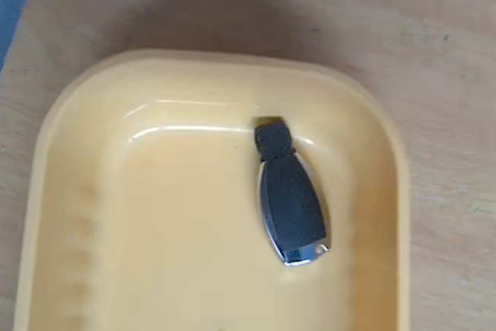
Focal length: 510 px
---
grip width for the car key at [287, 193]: 1.2 inches
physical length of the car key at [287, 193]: 3.1 inches
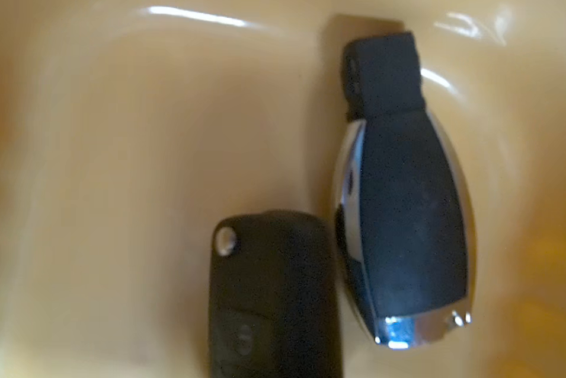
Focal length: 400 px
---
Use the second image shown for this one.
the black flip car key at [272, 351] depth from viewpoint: 3.3 inches
